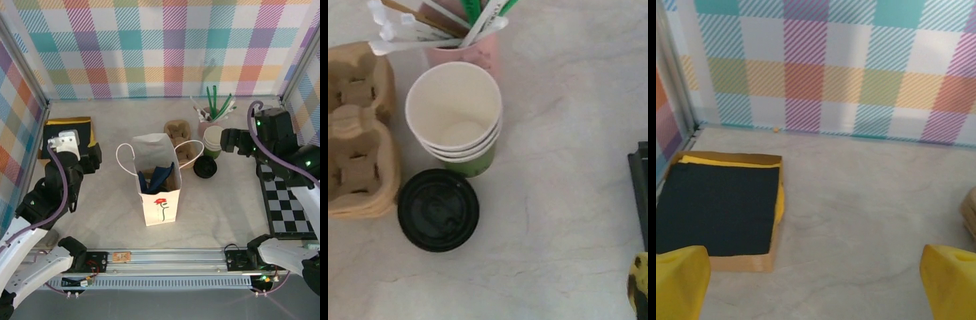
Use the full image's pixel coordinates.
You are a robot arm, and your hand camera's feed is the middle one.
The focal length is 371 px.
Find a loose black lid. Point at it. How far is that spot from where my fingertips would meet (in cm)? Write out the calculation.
Where the fingertips would meet: pixel (444, 273), depth ~ 9.3 cm
Loose black lid: pixel (439, 207), depth ~ 42.0 cm
Forward = object depth - fingertip depth = 42.0 - 9.3 = 32.7 cm
Right of the fingertips ~ 0.0 cm
Down from the fingertips ~ 4.8 cm
Total distance = sqrt(forward**2 + right**2 + down**2) = sqrt(32.7**2 + 0.0**2 + 4.8**2) = 33.1 cm
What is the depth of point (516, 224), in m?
0.42
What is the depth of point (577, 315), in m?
0.38
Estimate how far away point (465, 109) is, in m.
0.41
